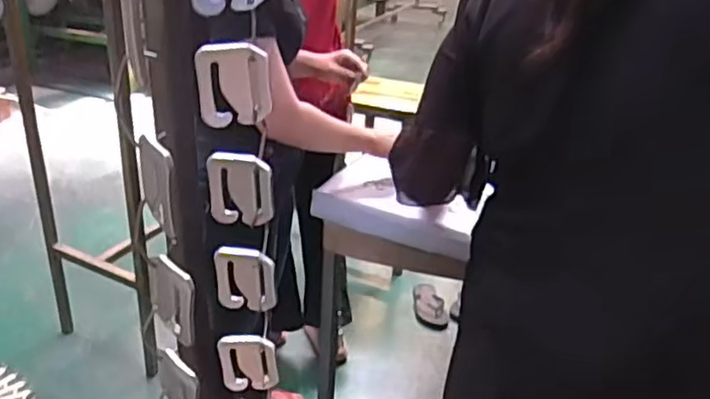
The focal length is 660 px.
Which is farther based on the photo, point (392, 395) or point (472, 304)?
point (392, 395)

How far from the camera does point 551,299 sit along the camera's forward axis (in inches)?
36.87

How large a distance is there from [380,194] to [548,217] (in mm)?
398

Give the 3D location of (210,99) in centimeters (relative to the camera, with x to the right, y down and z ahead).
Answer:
(-7.1, -4.9, 31.7)

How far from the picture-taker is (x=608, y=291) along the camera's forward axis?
88.1cm

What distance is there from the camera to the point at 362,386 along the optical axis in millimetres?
1962

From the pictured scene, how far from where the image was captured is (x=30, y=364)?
1922mm

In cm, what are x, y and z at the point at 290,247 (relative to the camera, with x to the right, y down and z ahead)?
(-19.1, 14.0, 188.7)

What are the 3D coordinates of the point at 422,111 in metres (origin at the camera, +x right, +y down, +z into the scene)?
(0.087, -0.120, 0.942)

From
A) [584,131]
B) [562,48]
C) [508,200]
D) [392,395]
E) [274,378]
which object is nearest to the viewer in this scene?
[274,378]

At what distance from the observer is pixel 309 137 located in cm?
116.1

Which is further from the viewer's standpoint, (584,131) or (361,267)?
(361,267)

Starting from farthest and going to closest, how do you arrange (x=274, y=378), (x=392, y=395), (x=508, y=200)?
(x=392, y=395) > (x=508, y=200) > (x=274, y=378)

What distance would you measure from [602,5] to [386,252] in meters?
0.617

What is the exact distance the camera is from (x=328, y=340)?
1.417 metres

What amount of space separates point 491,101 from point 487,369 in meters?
0.406

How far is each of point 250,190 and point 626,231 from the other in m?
0.630

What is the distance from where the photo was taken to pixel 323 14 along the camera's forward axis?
1605 mm

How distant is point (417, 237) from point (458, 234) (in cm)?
7.4

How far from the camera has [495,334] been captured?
100.1cm

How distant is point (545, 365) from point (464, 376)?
142 mm

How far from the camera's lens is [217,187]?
1.132ft

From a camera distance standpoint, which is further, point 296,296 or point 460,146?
point 296,296
